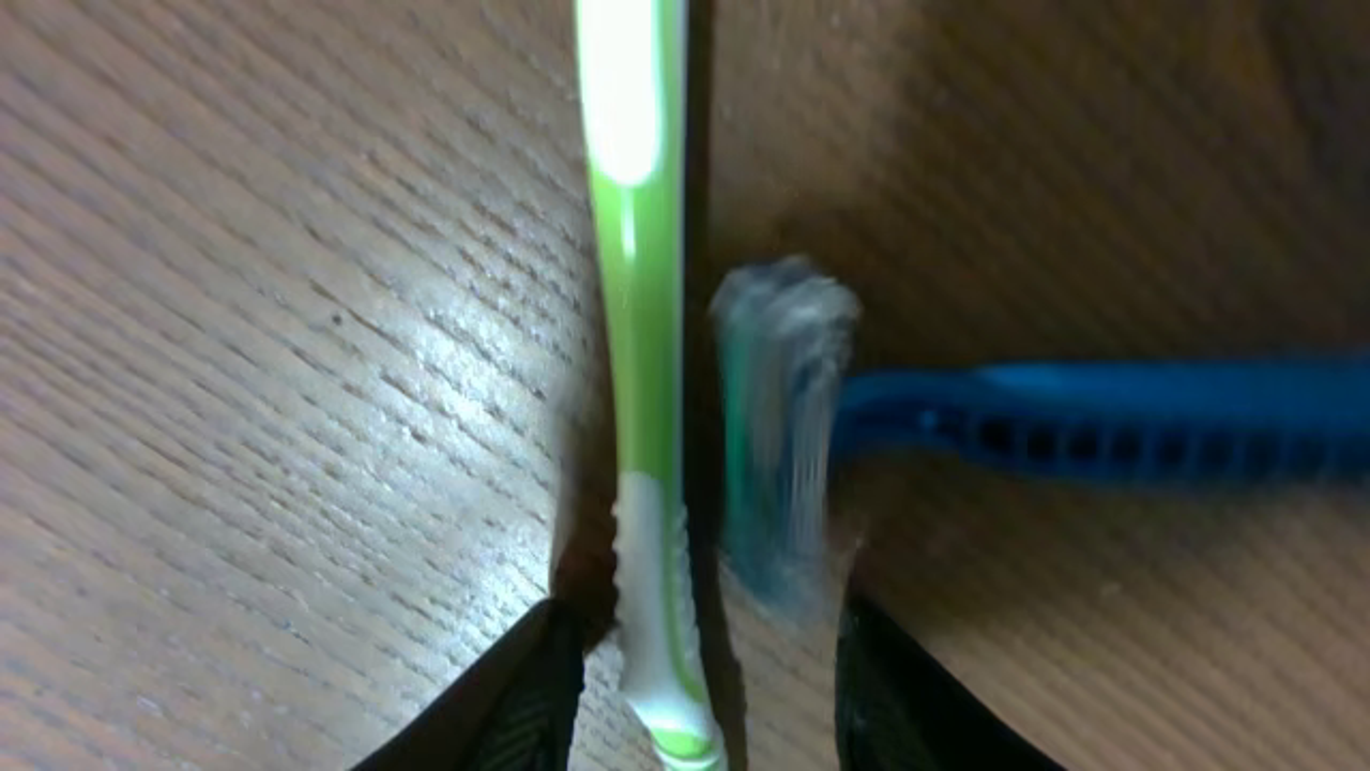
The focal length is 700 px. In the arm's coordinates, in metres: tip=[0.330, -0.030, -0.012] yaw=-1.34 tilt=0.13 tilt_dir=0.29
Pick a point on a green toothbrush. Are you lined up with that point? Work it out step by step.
Green toothbrush: at (649, 163)
Going straight down, the gripper lands at: (683, 633)
Offset right in the image ≈ -0.003 m
Offset up in the image ≈ 0.061 m
Image right, in the arm's axes = (cos(yaw), sin(yaw)) = (cos(-1.34), sin(-1.34)) = (0.229, -0.973)
Image up, in the arm's axes = (-sin(yaw), cos(yaw)) = (0.973, 0.229)
Move = offset right × image right + offset up × image up = -0.003 × (0.229, -0.973) + 0.061 × (0.973, 0.229) = (0.059, 0.017) m
Target = tip + move = (0.330, -0.030) + (0.059, 0.017) = (0.389, -0.013) m
Distance to move = √(0.059² + 0.017²) = 0.061 m
Lined up (within 0.02 m)? 0.061 ≥ 0.02, so no
